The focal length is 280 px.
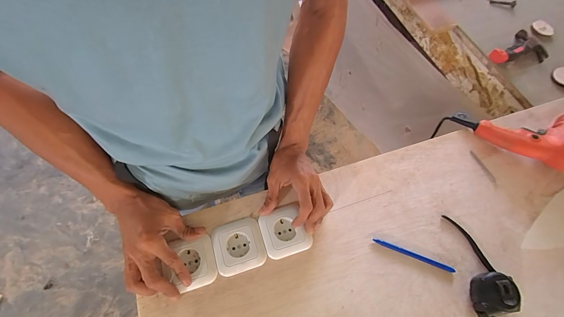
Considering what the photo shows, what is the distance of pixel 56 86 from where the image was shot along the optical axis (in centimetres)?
27.0

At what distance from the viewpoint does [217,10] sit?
23.6 cm

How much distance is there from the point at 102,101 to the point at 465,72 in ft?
3.016

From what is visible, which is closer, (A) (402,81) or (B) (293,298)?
(B) (293,298)

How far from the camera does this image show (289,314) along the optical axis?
0.419 metres

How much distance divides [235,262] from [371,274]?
222 millimetres

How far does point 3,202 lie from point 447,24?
6.067 ft

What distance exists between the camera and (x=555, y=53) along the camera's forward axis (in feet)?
2.371

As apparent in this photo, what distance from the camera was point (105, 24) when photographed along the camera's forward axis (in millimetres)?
209

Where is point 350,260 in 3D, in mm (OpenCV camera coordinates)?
(112, 168, 453)

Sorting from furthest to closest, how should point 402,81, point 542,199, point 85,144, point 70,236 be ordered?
1. point 70,236
2. point 402,81
3. point 542,199
4. point 85,144

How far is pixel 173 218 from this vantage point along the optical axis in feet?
1.402

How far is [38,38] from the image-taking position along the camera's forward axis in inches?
8.47

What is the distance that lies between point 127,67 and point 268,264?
1.134 feet

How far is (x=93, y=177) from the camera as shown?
39.1 centimetres

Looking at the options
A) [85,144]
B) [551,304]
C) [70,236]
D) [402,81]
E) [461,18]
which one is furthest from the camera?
[70,236]

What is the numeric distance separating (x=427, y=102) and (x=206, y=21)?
37.20 inches

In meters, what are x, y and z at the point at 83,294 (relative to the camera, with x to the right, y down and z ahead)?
(-0.788, 0.539, 1.091)

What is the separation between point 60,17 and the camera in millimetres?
200

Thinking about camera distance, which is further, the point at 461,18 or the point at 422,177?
the point at 461,18

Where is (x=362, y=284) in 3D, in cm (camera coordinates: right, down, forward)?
(12.8, 20.2, 44.0)

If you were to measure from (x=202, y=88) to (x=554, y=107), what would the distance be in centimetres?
75.8
